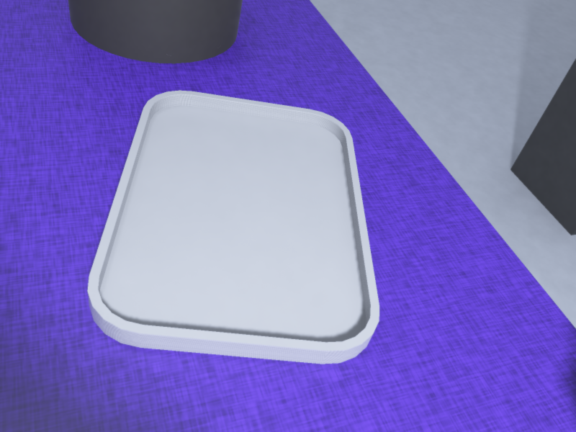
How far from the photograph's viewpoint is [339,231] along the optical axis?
17.93 inches

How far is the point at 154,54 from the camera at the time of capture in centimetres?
59.0

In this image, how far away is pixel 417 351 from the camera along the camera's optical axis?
387mm

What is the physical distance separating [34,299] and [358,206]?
0.254 metres

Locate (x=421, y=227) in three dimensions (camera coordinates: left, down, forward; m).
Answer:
(-0.116, 0.010, 0.482)

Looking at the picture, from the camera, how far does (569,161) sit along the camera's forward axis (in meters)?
1.944

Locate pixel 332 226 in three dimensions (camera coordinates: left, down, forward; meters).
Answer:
(-0.037, 0.009, 0.458)

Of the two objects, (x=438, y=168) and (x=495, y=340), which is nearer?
(x=495, y=340)

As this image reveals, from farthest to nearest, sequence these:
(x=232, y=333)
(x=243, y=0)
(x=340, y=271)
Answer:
(x=243, y=0) → (x=340, y=271) → (x=232, y=333)

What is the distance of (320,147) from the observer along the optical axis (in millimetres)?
535

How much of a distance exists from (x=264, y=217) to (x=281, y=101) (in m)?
0.184

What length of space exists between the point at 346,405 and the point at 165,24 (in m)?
0.419

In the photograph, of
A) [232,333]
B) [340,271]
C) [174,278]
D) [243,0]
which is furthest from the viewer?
[243,0]

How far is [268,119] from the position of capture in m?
0.554

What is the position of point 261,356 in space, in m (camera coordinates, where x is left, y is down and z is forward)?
(0.017, 0.091, 0.358)

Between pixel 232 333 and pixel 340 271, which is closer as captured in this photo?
pixel 232 333

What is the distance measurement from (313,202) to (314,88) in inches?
7.72

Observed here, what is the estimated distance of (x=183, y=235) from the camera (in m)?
0.421

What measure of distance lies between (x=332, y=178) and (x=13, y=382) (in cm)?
30.1

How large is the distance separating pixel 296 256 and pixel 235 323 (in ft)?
0.261

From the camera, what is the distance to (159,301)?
37.4 cm

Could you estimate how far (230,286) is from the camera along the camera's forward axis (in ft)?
1.292

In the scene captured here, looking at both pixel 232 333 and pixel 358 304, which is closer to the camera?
pixel 232 333
